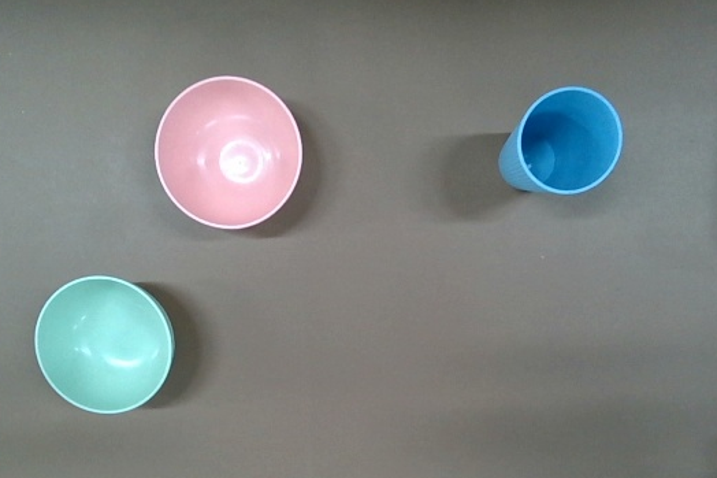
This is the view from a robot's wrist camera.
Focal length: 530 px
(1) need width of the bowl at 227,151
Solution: 136 mm
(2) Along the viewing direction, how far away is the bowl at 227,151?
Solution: 522 mm
